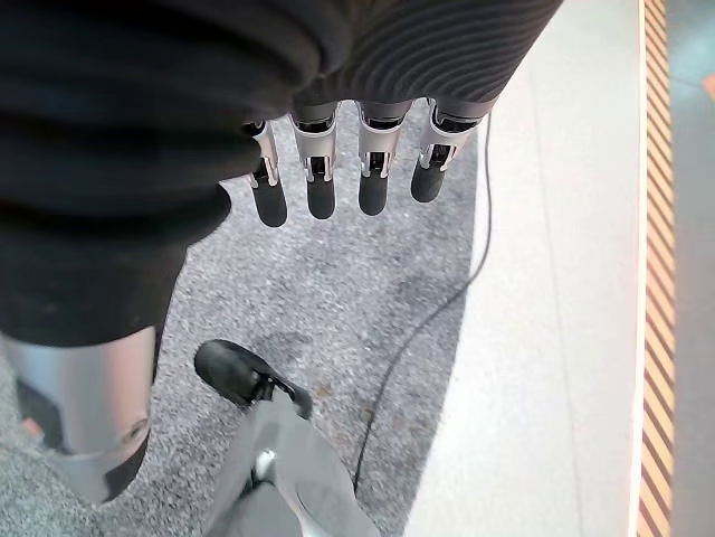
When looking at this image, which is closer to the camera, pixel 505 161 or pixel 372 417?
pixel 372 417

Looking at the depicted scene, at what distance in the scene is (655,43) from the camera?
1.059 m

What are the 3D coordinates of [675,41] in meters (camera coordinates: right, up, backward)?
(1.052, 0.764, -1.086)

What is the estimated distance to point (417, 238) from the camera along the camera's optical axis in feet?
2.280

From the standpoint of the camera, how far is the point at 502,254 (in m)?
0.728

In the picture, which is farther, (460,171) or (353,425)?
(460,171)

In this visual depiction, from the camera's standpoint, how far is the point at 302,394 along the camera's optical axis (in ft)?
1.834

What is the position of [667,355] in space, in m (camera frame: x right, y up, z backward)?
(0.687, -0.148, -0.741)

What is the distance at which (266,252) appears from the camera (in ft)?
2.036

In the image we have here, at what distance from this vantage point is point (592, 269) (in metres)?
0.763

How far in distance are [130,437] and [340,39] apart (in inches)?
3.49

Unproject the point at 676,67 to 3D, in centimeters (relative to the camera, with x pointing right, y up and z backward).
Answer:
(101.3, 65.5, -104.7)

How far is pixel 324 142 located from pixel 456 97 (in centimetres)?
5.3

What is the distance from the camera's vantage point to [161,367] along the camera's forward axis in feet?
1.779

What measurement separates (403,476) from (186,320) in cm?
43.7

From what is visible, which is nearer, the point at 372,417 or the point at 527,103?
the point at 372,417

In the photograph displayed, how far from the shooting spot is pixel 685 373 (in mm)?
739

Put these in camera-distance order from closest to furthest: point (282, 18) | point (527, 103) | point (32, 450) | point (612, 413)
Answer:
point (282, 18)
point (32, 450)
point (612, 413)
point (527, 103)

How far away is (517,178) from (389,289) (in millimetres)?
418

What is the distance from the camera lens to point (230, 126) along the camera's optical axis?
2.47 inches

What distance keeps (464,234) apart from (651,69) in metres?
0.887

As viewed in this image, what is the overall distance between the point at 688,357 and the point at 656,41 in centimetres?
97.6

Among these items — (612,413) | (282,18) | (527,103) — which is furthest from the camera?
(527,103)
